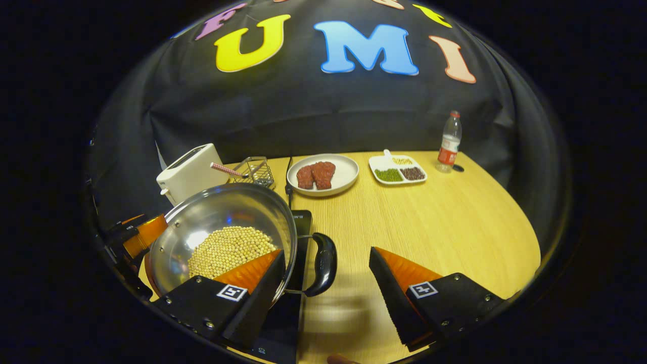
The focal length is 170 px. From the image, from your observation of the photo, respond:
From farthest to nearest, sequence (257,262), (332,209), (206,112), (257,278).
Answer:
(206,112) > (332,209) > (257,262) > (257,278)

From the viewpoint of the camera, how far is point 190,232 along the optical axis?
214 mm

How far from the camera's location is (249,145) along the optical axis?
614 millimetres

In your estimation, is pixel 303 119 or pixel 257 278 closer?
pixel 257 278

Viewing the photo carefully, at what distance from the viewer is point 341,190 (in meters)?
0.388

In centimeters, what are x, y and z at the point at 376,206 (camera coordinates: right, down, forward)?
(11.7, 5.3, 35.4)

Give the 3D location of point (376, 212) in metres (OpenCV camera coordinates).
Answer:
(0.113, 0.066, 0.337)

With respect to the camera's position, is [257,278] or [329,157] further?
[329,157]

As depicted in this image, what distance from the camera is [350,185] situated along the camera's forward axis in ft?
1.303

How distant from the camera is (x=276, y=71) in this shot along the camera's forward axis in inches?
16.24

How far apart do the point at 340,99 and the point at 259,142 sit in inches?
14.52

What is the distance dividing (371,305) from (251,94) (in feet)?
2.433

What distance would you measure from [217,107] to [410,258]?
0.822 metres

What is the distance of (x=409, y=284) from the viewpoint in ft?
0.246

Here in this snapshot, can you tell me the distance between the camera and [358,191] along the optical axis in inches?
15.90

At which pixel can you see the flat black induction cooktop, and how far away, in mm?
(303, 223), 264 mm

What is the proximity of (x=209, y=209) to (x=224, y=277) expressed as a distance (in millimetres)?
218

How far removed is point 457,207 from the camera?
0.979 feet

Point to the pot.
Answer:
(222, 237)
